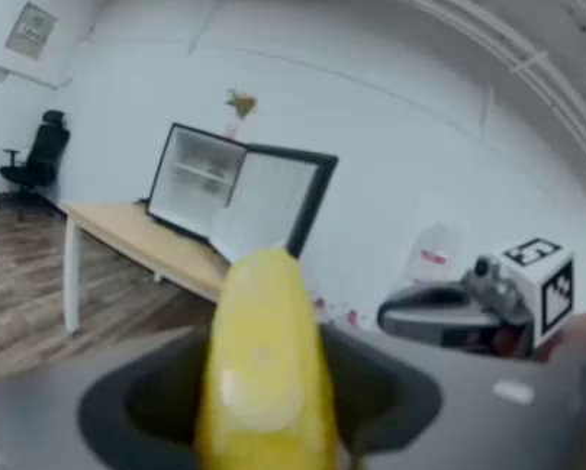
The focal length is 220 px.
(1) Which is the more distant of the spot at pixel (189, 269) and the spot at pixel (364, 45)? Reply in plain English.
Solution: I'd go with the spot at pixel (364, 45).
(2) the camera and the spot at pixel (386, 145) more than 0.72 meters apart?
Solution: Yes
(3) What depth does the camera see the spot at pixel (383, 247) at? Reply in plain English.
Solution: 1.6 meters from the camera.
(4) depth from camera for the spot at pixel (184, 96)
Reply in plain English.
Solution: I'd say 1.5 meters.
